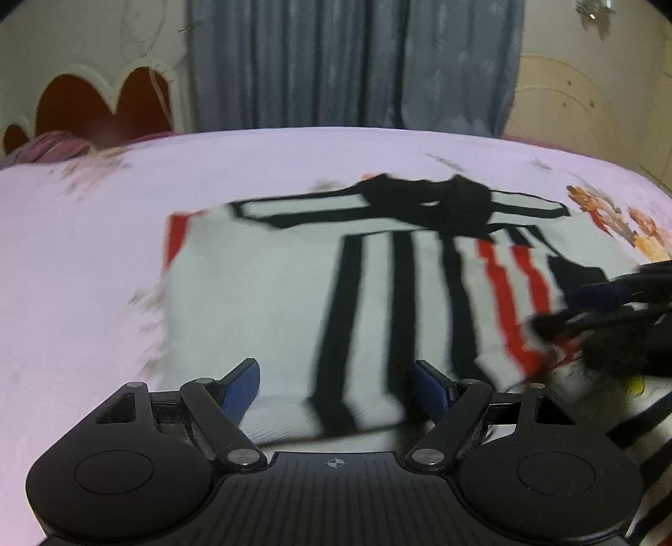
Depth-wise, of the surface at (x=297, y=171) and the surface at (x=438, y=492), the nearer is the surface at (x=438, y=492).
Of the surface at (x=284, y=369) and the surface at (x=180, y=78), the camera is farther from the surface at (x=180, y=78).
From the lens, the surface at (x=108, y=119) is about 1.124 m away.
The camera sees the surface at (x=413, y=386) at a depth of 0.142 m.
Between the surface at (x=108, y=119) and the surface at (x=438, y=492), the distance is 1.853 m.
Looking through the camera, the surface at (x=269, y=358) is about 0.160 m away.
A straight line from the surface at (x=269, y=358) to the surface at (x=413, y=386) would be 0.074 m long.
